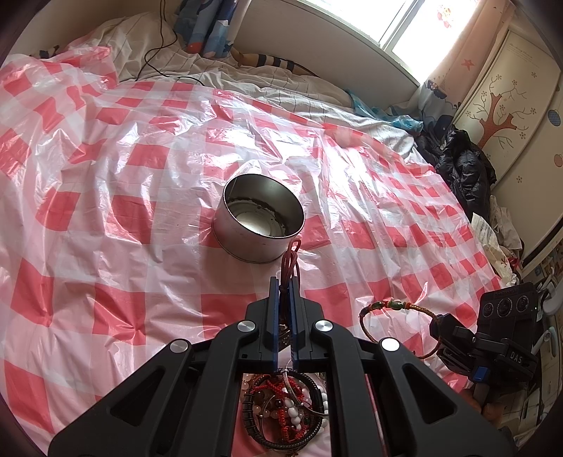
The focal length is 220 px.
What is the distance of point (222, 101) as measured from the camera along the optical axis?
0.46m

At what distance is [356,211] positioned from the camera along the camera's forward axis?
0.38 m

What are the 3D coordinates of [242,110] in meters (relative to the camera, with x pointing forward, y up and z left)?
(0.482, 0.297, 0.093)

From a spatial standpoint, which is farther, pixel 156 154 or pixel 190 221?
pixel 156 154

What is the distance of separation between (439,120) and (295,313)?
1.51m

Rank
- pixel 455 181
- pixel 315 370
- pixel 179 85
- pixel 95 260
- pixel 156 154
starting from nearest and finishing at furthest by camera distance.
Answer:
pixel 315 370
pixel 95 260
pixel 156 154
pixel 179 85
pixel 455 181

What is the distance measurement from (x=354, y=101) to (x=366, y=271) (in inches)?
37.42

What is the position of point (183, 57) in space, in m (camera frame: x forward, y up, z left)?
(0.504, 0.581, 0.325)

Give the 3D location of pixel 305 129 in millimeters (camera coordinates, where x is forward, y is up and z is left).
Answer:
(553, 276, -71)

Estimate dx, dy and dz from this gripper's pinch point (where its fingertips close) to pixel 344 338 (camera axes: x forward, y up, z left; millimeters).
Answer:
(-61, -5, -24)

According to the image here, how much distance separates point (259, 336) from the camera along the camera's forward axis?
76mm

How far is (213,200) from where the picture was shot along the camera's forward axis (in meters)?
0.27

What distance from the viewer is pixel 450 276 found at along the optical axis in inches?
14.17

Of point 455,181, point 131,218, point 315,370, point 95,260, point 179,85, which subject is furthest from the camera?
point 455,181

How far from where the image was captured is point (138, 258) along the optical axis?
0.19 metres

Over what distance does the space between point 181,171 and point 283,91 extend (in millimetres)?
613

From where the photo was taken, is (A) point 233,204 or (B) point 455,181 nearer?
(A) point 233,204

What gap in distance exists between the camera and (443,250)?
0.47 m

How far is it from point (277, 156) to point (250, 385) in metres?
0.38

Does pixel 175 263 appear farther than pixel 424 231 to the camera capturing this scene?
No

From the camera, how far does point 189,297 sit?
0.19 meters

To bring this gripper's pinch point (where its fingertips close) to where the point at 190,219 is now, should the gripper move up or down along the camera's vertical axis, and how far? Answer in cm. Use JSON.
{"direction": "up", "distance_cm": 4.6}

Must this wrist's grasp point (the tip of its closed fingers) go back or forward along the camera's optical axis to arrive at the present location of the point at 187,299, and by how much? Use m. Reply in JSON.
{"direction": "forward", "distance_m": 0.055}

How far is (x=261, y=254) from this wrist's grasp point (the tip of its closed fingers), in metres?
0.10

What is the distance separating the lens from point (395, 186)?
581mm

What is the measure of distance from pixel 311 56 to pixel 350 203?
926mm

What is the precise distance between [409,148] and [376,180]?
0.57m
